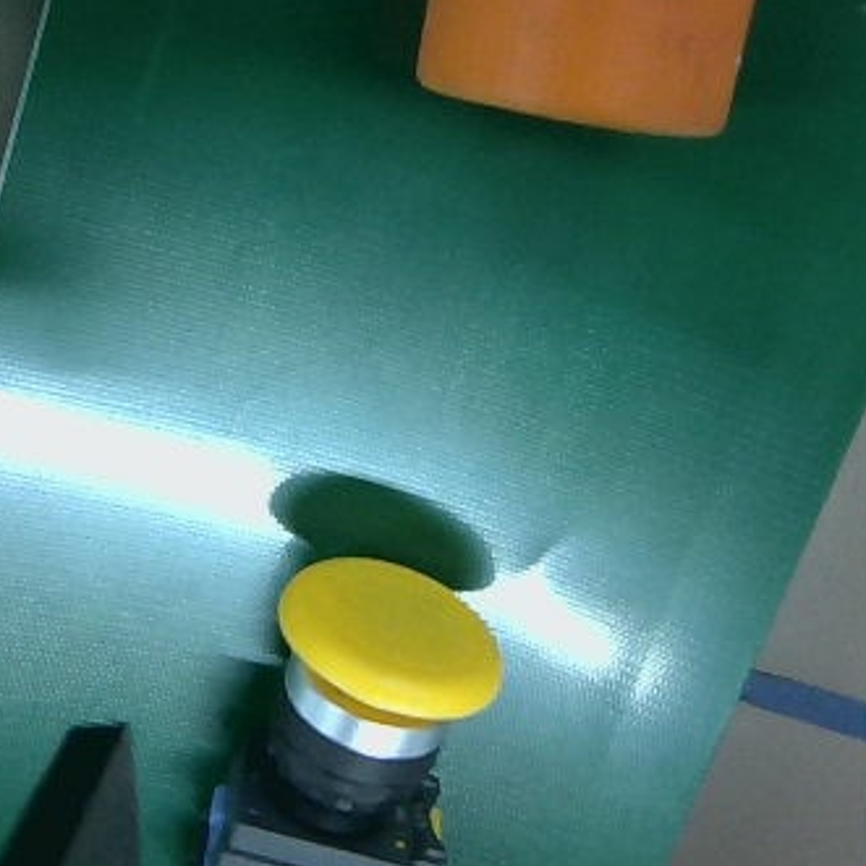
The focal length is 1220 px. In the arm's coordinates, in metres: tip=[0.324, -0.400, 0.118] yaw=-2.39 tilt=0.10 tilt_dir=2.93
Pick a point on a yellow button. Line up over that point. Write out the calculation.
Yellow button: pixel (380, 631)
Spot straight below the gripper: (459, 594)
Error right in the image: about -0.013 m
Error up in the image: about -0.003 m
Image right, in the arm's axes = (cos(yaw), sin(yaw)) = (cos(-2.39), sin(-2.39)) = (-0.731, -0.683)
Image up, in the arm's axes = (-sin(yaw), cos(yaw)) = (0.683, -0.731)
Move = error right * image right + error up * image up = -0.013 * (-0.731, -0.683) + (-0.003) * (0.683, -0.731) = (0.007, 0.011) m
New position = tip + move = (0.324, -0.400) + (0.007, 0.011) = (0.331, -0.389) m
Distance to move = sqrt(0.007^2 + 0.011^2) = 0.013 m
Already lined up (within 0.02 m)? 0.013 < 0.02, so yes
